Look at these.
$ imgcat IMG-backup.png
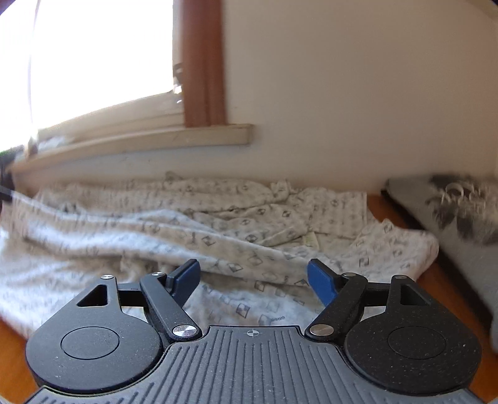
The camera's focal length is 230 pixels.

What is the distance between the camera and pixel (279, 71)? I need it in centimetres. Roughly 29.3 centimetres.
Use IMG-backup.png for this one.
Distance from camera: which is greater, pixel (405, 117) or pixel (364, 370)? I'd go with pixel (405, 117).
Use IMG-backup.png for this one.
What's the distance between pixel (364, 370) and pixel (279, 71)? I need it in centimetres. Somewhere around 34.8 centimetres.
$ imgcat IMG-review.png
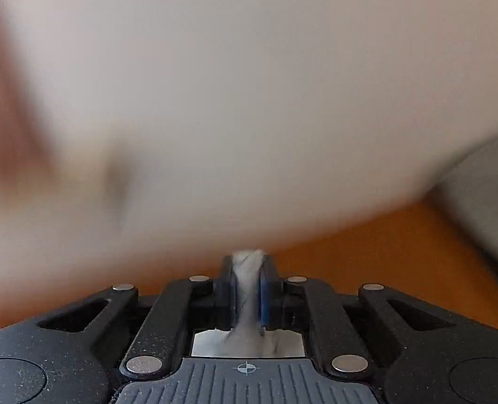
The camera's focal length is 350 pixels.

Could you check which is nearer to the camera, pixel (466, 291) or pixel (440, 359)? Pixel (440, 359) sits closer.
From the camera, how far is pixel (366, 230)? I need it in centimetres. The depth is 28.7 centimetres.
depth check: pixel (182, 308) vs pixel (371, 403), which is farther Pixel (182, 308) is the farther one.
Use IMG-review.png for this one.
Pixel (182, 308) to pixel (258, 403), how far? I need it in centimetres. Approximately 3.5 centimetres.
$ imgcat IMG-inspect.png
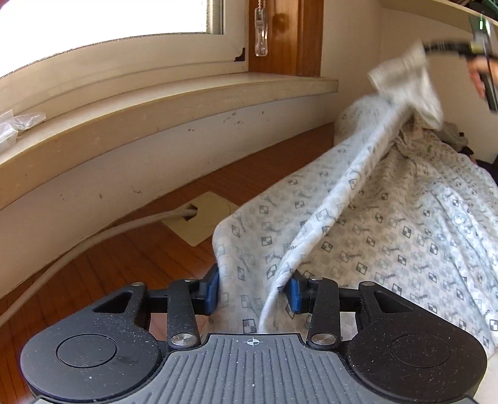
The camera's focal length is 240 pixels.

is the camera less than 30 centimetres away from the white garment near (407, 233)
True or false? True
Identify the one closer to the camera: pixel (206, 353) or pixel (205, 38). That would be pixel (206, 353).
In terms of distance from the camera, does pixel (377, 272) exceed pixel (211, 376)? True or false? True
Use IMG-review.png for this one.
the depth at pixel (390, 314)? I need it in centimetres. Depth: 7.3 centimetres.
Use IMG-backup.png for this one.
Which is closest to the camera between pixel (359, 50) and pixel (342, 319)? pixel (342, 319)
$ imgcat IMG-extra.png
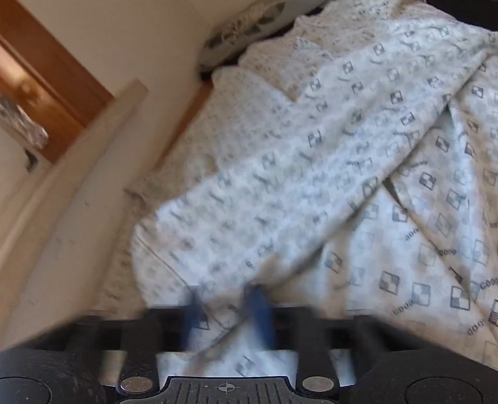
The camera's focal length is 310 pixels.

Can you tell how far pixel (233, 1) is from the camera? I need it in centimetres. Approximately 75.6 centimetres.
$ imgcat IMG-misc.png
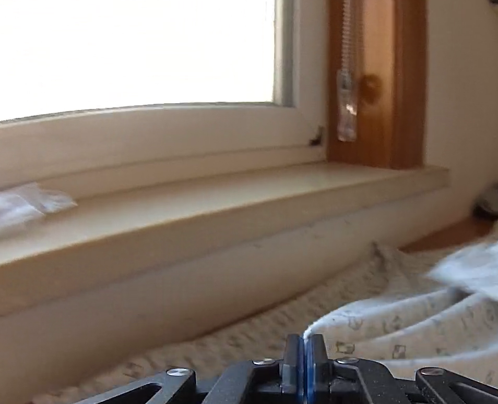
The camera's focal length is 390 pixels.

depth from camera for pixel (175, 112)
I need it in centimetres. Looks like 37.8 centimetres.
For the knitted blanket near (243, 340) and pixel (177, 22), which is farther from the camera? It would be pixel (177, 22).
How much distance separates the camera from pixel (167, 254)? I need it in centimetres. Estimated at 24.1 centimetres.
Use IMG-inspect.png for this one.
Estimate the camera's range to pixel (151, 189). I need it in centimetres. Somewhere near 26.3 centimetres.
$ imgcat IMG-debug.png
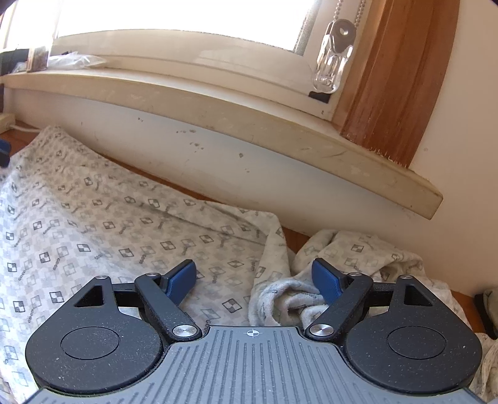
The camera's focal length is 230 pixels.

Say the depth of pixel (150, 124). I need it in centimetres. Around 23.0 centimetres.
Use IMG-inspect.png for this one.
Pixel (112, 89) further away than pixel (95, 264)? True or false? True
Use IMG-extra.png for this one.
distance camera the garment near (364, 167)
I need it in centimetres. The camera is 16.5 centimetres from the garment near (364, 167).
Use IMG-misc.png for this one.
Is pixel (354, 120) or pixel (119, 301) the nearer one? That would be pixel (119, 301).
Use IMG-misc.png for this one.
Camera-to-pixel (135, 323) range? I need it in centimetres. I'd estimate 27.5 centimetres.
